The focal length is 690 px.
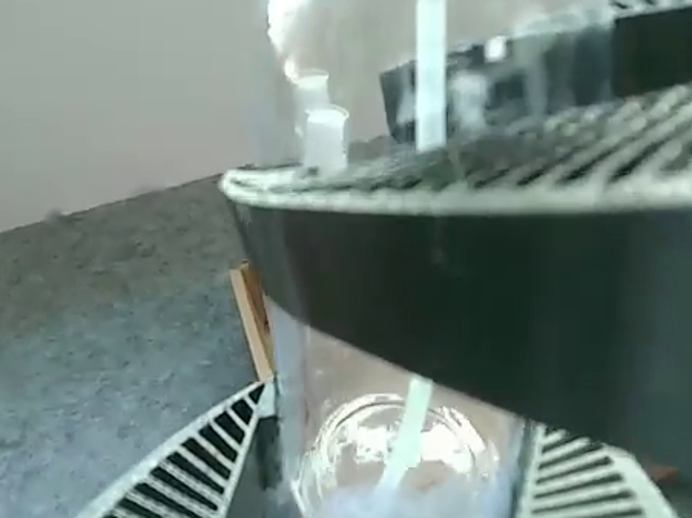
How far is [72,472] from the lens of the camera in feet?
0.955

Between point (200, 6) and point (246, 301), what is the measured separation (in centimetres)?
20.7

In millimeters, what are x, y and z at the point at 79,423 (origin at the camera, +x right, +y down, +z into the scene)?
(-123, 76, 312)

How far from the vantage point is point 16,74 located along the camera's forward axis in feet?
1.316

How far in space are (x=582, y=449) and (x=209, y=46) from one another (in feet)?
1.264

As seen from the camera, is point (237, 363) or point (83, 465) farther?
point (237, 363)

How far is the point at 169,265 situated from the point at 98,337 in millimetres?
61

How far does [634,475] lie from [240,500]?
0.057 m

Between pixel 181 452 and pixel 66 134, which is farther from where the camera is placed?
pixel 66 134

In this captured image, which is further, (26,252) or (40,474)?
(26,252)

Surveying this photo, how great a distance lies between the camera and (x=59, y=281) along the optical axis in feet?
1.285

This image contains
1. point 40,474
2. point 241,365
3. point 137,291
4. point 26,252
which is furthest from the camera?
point 26,252

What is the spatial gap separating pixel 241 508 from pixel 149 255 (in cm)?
31.5

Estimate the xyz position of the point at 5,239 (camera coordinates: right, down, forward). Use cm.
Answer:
(-21.3, -1.2, 42.6)

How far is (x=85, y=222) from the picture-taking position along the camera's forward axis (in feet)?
1.420

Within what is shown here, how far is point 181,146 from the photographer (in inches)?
18.22

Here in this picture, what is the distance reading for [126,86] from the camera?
428 millimetres

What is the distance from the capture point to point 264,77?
45.8cm

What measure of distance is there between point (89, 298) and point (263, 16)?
7.94 inches

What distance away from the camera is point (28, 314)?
0.372m

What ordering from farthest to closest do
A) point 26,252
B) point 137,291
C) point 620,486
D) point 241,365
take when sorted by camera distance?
point 26,252, point 137,291, point 241,365, point 620,486

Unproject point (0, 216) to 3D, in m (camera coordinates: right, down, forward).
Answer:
(-0.225, -0.028, 0.445)

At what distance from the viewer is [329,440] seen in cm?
12.6
